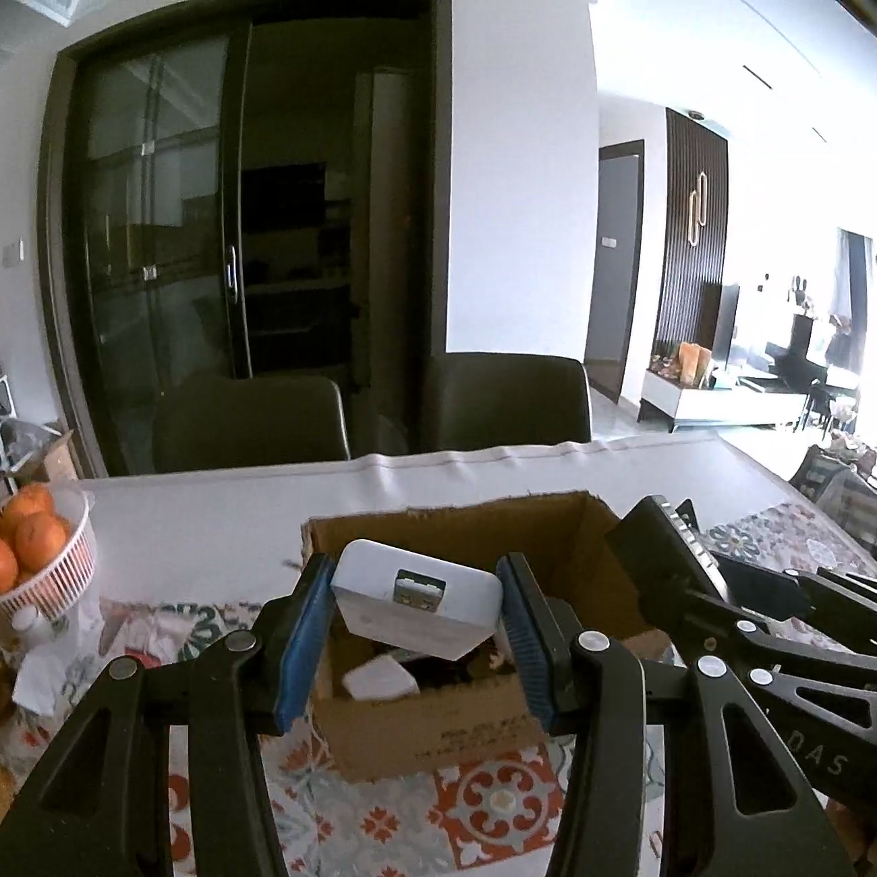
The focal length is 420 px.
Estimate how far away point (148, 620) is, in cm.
30.0
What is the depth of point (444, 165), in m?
1.126
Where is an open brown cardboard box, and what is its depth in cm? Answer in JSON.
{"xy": [441, 722], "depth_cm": 19.4}
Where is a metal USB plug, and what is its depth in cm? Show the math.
Pixel: (417, 598)
Opposite edges: (394, 584), (442, 598)
Span in the image = sqrt((442 - 394)^2 + (598 - 584)^2) = 50 px
Real span: about 1.3 cm
Depth = focal length * real span / span in the image = 420 * 1.3 / 50 = 10.9 cm
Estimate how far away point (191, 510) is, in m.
0.537
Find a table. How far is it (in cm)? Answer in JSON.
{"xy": [232, 533], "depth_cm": 49.7}
